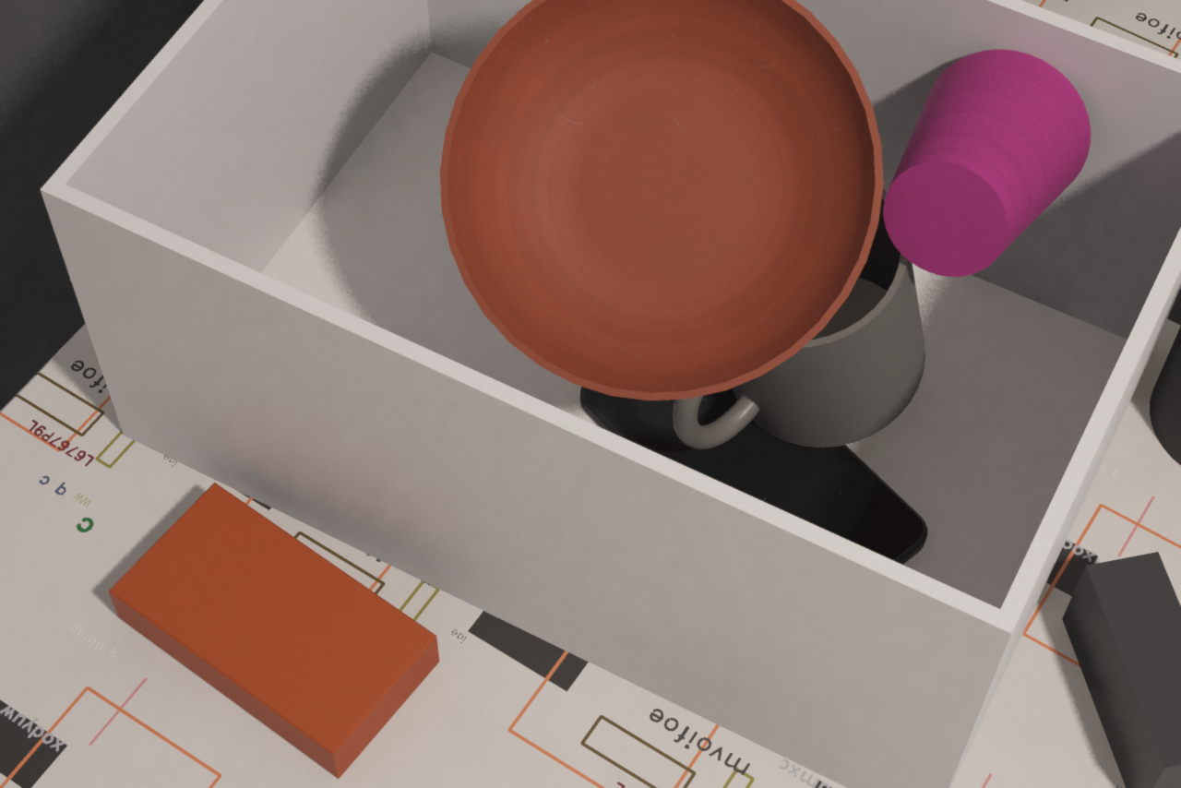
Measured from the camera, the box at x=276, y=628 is 0.818m away.
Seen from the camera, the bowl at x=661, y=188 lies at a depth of 0.817m.
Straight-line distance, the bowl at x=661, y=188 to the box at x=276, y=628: 0.232m.
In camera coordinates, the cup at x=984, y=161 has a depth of 0.770m.
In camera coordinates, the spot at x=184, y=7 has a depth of 1.306m.
